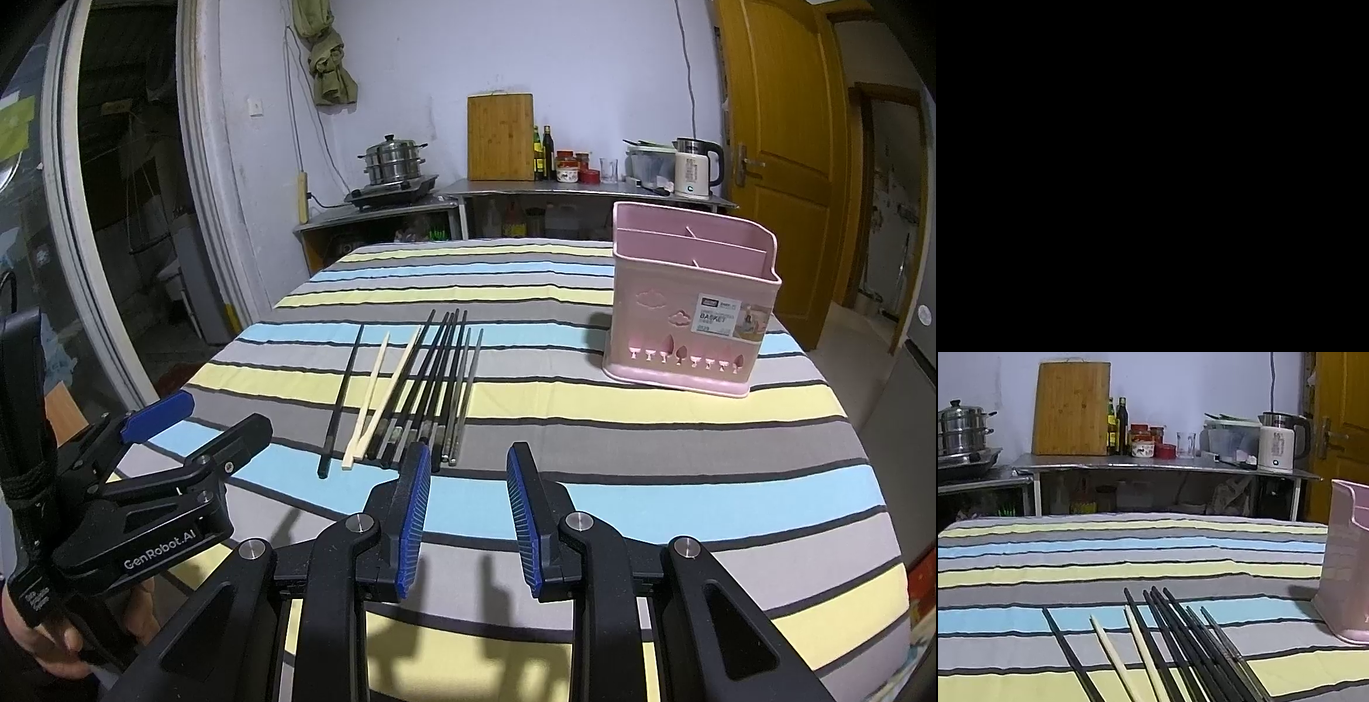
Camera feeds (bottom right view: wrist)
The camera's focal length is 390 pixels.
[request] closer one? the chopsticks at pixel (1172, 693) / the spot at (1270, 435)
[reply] the chopsticks at pixel (1172, 693)
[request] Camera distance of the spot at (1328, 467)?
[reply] 5 ft
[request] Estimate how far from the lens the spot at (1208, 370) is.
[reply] 6 ft
